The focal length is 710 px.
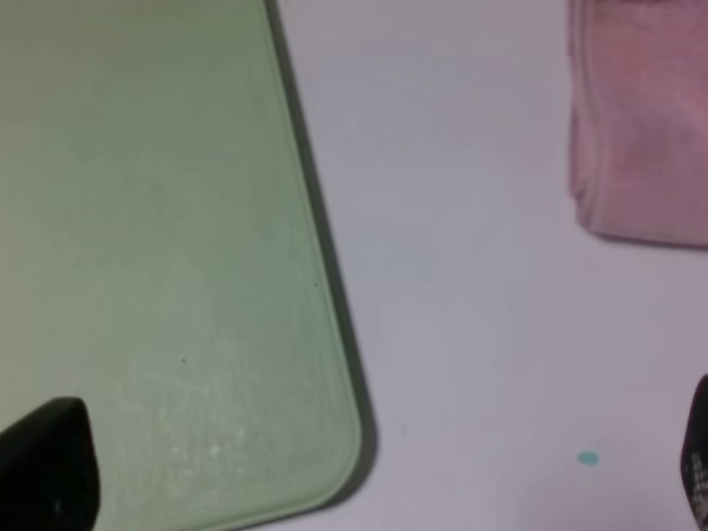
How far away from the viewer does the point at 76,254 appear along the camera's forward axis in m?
0.396

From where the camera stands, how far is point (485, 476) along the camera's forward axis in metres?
0.332

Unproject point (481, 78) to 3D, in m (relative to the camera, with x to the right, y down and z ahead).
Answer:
(0.071, -0.104, 0.398)

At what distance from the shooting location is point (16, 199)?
41.4cm

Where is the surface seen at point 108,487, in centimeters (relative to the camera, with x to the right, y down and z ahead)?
(-3.4, 3.1, 9.9)

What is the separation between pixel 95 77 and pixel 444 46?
209mm

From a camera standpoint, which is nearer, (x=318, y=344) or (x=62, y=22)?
(x=318, y=344)

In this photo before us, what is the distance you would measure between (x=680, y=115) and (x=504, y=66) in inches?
3.77

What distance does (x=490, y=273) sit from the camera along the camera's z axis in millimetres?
362

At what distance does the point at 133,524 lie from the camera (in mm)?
108

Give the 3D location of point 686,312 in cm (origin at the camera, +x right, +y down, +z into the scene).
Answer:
(15.8, 2.3, 33.9)

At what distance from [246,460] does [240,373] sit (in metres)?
0.042

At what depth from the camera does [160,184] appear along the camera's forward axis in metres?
0.403

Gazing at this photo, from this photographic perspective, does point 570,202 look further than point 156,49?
No

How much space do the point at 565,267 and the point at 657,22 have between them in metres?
0.143

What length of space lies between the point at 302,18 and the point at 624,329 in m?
0.258

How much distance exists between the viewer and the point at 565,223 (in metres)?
0.363

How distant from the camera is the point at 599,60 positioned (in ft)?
1.245

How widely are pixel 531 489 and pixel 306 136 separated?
222 millimetres

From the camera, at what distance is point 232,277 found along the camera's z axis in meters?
0.378

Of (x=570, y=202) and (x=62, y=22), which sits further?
(x=62, y=22)
